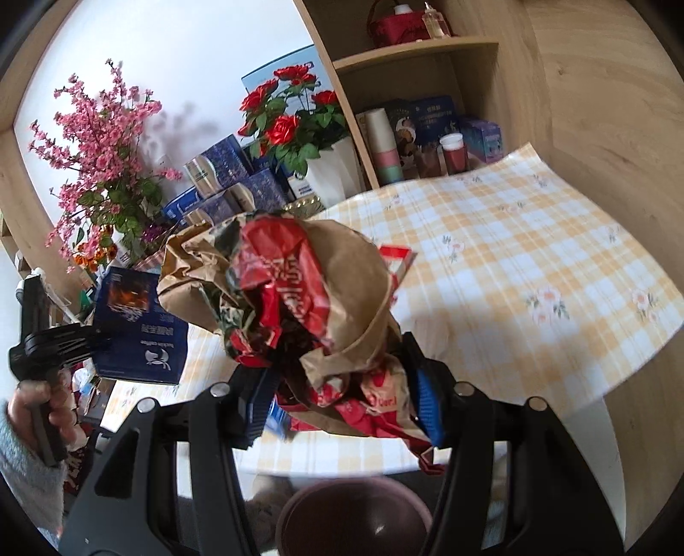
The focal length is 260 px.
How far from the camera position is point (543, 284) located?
0.291 m

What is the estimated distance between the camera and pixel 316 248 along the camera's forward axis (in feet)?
0.275

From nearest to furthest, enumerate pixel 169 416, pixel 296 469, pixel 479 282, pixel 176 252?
1. pixel 169 416
2. pixel 176 252
3. pixel 296 469
4. pixel 479 282

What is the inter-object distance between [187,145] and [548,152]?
50.91 inches

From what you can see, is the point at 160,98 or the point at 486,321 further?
the point at 160,98

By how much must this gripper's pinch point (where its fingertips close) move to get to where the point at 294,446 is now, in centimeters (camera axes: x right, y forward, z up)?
(-5.7, 13.1, -16.7)

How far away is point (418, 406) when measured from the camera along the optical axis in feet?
0.271

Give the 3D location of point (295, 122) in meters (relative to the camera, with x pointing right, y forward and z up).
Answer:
(-0.100, 0.489, 0.325)

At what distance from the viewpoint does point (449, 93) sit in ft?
2.327

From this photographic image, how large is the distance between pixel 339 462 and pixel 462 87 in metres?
1.039

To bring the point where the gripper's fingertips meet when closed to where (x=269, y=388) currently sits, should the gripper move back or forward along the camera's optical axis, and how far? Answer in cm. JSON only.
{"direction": "back", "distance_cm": 4.4}

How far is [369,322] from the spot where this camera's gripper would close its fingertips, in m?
0.052

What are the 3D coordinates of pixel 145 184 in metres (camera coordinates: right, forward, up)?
(-0.850, 0.853, 0.391)

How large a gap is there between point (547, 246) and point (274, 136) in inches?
22.28

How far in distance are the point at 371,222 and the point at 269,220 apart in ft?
1.652

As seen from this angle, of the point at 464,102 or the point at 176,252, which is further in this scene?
the point at 464,102

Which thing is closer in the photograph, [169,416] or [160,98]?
[169,416]

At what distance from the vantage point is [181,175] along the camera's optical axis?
0.829 meters

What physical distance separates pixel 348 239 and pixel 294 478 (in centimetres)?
29.4

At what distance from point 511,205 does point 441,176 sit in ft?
0.878

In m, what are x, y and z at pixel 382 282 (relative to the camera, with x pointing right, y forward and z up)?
(0.014, 0.090, -0.003)

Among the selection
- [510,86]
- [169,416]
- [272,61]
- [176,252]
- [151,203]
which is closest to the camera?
[169,416]

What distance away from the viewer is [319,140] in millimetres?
565

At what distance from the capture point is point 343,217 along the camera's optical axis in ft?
2.065

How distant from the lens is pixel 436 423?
2.56 inches

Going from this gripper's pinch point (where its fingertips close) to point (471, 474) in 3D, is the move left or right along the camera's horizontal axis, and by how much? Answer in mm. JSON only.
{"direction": "right", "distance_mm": 28}

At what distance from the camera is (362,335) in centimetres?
8.1
